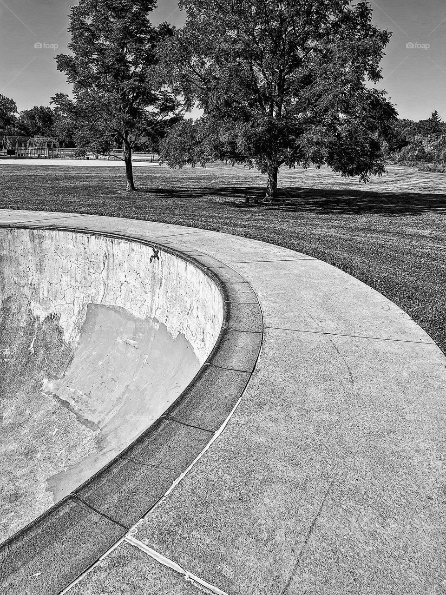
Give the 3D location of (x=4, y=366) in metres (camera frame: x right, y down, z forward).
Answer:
(-4.87, 1.53, 8.74)

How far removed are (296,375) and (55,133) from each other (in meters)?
20.6

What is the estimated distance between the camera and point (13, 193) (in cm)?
1870

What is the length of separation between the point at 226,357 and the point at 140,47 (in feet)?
63.3

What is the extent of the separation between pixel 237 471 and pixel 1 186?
24.2 m

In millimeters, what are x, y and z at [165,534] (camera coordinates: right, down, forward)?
(-315, 1301, 2148)

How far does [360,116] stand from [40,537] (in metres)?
14.8

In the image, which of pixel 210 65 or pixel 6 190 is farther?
pixel 6 190

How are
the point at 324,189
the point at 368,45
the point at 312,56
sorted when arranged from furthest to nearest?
the point at 324,189 > the point at 312,56 > the point at 368,45

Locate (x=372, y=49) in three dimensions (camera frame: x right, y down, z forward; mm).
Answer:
(5068, -8384, 13250)

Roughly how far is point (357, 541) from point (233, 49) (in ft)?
54.1

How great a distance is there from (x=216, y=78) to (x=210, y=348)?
13.5 m

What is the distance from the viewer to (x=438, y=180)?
27.7 m

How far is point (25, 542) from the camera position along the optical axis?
7.06 feet

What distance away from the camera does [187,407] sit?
3.26 meters

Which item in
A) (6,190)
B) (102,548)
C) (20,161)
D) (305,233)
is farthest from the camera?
(20,161)

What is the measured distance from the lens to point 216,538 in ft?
6.95

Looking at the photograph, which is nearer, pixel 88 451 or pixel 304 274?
pixel 88 451

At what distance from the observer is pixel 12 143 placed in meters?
64.4

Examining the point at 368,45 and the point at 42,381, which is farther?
the point at 368,45

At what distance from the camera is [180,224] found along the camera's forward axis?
1153cm

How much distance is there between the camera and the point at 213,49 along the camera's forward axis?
1498 cm

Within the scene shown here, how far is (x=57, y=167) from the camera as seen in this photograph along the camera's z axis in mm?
39125
